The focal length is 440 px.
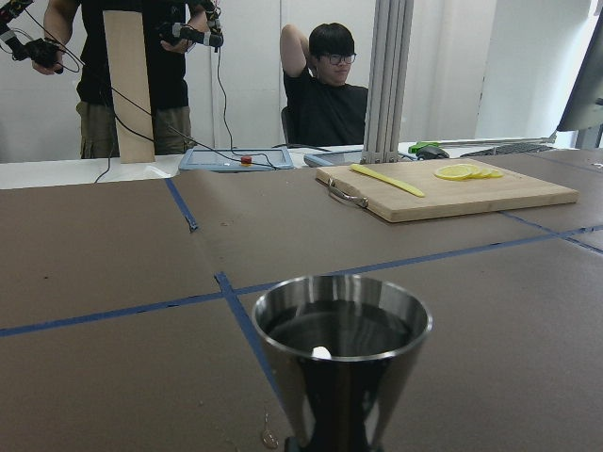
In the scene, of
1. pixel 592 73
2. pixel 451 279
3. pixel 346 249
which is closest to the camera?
pixel 451 279

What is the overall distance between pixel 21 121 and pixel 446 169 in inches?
89.10

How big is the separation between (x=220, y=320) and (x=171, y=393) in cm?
8.0

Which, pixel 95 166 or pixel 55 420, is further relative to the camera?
pixel 95 166

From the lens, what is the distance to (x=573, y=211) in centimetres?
61.3

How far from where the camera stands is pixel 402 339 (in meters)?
0.177

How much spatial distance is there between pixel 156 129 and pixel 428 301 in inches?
55.93

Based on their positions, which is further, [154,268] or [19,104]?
[19,104]

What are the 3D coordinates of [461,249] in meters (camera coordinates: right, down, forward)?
(0.174, 0.022, 0.478)

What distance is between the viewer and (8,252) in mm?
437

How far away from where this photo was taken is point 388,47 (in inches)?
29.80

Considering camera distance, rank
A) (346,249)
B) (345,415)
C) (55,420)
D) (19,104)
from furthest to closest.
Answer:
(19,104)
(346,249)
(55,420)
(345,415)

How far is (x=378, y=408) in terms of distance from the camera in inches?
6.31

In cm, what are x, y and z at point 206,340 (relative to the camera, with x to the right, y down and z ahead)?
(-6.8, 8.0, 31.2)

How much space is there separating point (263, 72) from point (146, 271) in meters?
2.415

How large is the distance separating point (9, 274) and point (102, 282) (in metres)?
0.088

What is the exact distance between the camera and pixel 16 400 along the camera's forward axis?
25.2 centimetres

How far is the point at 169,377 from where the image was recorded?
27.5 cm

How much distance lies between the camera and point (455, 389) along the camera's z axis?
27.1cm

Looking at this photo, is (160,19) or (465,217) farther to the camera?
(160,19)

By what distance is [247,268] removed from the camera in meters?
0.419

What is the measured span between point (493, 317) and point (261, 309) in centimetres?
25.4

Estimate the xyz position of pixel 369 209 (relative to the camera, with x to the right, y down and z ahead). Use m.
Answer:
(0.091, -0.025, 0.585)
